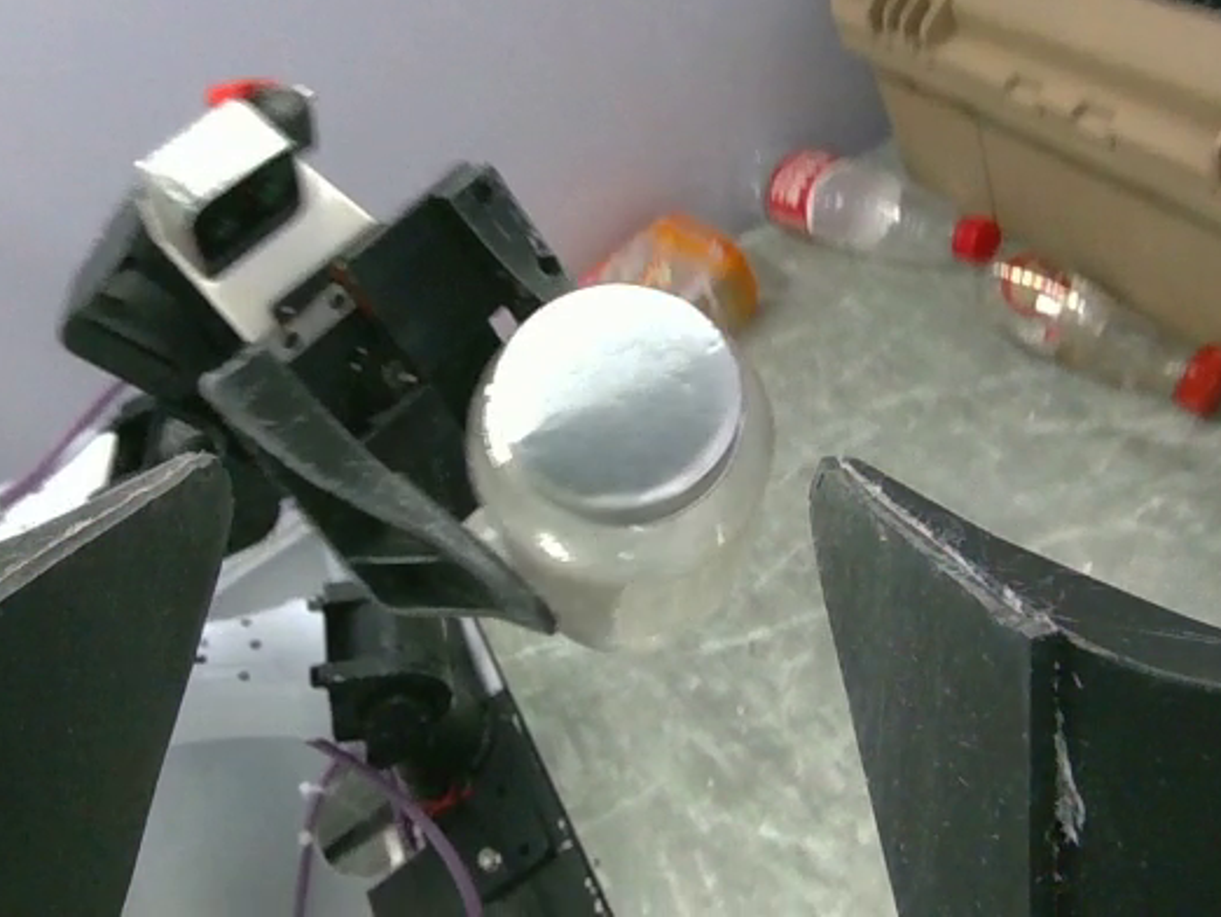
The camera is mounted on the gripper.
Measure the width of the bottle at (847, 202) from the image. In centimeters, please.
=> My estimate is 7 cm.
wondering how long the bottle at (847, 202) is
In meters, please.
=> Looks like 0.19 m.
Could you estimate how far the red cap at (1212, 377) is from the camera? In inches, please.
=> Estimated at 22 in.
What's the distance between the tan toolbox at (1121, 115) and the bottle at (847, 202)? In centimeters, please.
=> Somewhere around 27 cm.
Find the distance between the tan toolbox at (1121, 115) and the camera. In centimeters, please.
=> Estimated at 52 cm.
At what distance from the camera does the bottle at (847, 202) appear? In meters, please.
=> Somewhere near 0.78 m.
